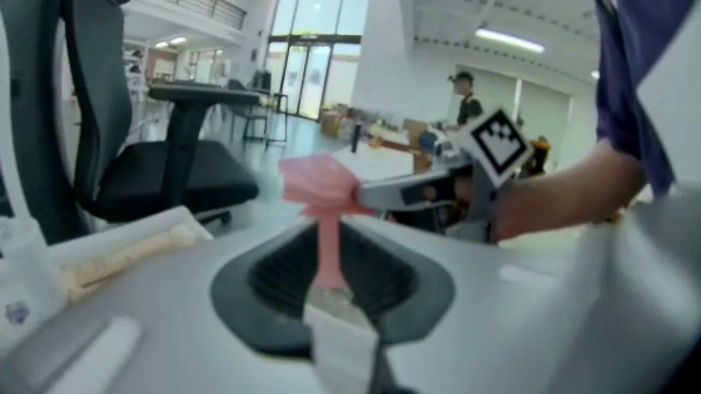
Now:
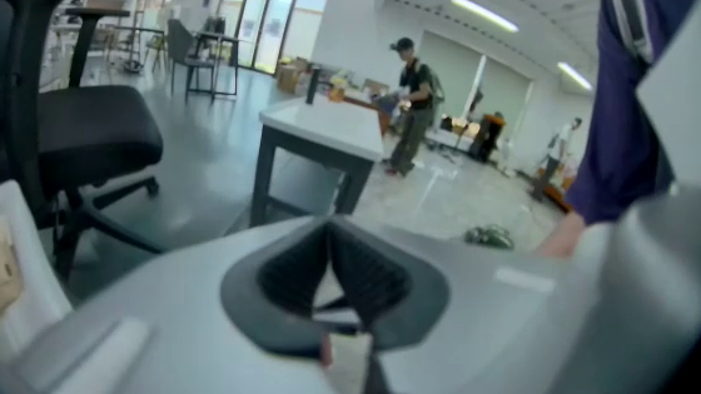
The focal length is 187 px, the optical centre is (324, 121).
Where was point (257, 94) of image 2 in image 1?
[303, 139]
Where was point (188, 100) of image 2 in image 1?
[245, 147]
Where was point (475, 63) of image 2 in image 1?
[511, 88]
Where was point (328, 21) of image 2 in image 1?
[364, 67]
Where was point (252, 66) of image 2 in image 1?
[297, 113]
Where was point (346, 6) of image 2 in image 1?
[379, 51]
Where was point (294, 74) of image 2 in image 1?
[336, 119]
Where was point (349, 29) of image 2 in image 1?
[384, 73]
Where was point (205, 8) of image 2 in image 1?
[253, 62]
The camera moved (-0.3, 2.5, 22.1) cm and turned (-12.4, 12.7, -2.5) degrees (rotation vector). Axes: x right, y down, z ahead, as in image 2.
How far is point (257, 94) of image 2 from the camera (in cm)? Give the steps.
In image 1: (303, 139)
Lens distortion: small
With the camera's turn undone = (303, 139) rotated by (12.4, -12.7, 2.5) degrees = (259, 96)
Disparity in x = 259 - 257 = 2 px, too small to triangulate
Estimated depth: about 263.3 cm
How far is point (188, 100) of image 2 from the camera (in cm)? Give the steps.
In image 1: (245, 147)
Lens distortion: too large to triangulate
Estimated depth: about 168.0 cm
